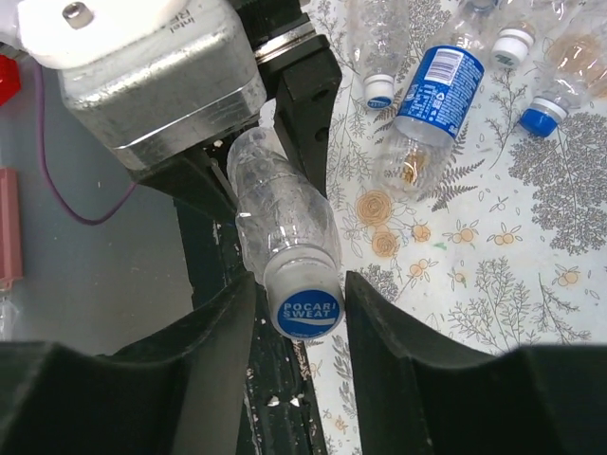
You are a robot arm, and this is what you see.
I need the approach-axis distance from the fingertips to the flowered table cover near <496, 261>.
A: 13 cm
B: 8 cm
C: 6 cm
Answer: A: 13 cm
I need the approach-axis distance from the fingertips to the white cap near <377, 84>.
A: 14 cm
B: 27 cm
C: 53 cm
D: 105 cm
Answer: B: 27 cm
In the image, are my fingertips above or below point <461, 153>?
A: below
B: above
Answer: A: below
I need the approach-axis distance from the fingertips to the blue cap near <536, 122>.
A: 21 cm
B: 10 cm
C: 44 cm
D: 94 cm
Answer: A: 21 cm
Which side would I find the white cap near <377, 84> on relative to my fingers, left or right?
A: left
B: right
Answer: B: right
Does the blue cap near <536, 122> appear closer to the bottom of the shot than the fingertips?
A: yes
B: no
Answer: B: no
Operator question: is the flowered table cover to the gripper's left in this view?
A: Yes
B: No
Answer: B: No
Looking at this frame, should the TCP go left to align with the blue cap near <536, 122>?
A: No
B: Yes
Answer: A: No
